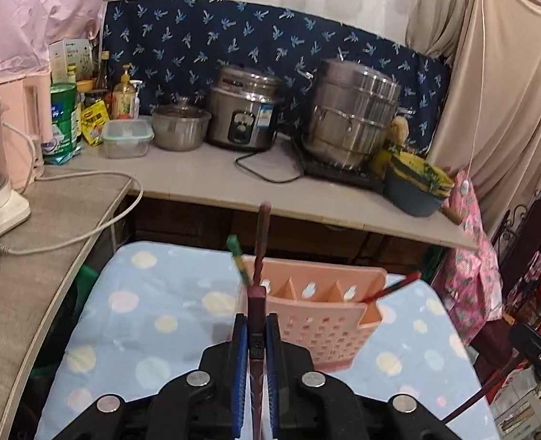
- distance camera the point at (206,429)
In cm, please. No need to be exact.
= 6
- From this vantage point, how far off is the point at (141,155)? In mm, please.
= 749
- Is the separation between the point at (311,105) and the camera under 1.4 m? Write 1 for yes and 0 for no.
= 1
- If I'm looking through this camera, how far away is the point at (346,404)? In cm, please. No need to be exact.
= 6
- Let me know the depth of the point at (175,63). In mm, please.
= 999
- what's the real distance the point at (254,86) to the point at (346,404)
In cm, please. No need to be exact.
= 89
